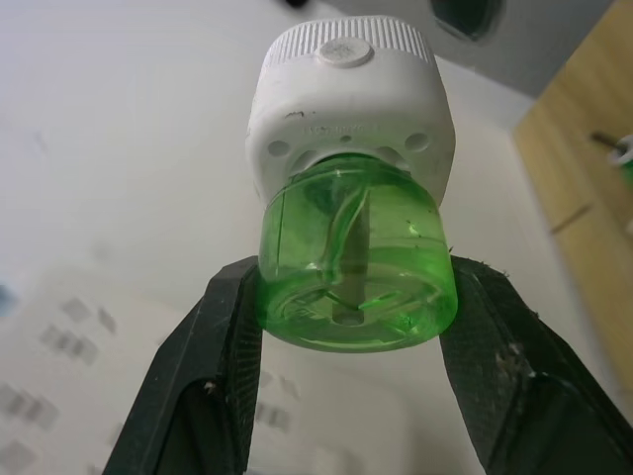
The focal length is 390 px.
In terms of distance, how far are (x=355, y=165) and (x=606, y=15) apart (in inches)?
20.35

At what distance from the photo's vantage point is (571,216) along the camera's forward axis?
0.38 m

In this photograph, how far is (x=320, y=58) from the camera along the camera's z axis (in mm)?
93

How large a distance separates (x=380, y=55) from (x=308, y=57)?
18 mm

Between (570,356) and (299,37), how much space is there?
0.313 ft

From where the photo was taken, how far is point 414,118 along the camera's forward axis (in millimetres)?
88

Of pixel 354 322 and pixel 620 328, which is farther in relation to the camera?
pixel 620 328

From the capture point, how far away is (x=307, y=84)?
0.09 meters

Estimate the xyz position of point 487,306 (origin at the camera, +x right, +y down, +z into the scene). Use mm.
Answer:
(32, 13, 70)

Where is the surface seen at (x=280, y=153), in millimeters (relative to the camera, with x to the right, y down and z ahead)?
(-7, -19, 94)

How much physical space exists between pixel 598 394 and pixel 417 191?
48 mm

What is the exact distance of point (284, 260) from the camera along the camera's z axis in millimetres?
77

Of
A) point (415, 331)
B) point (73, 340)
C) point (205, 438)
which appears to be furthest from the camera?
point (73, 340)

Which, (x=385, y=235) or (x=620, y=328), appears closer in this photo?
(x=385, y=235)

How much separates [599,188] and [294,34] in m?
0.37

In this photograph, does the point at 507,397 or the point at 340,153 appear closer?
the point at 507,397

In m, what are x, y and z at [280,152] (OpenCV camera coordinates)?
(-0.007, -0.020, 0.094)

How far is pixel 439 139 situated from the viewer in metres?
0.09

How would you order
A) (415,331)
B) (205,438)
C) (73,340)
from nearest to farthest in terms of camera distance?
(205,438), (415,331), (73,340)

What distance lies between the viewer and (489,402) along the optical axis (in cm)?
6.8

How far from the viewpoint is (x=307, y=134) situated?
90 mm

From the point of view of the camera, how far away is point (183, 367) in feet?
0.20

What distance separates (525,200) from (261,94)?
1.506 ft
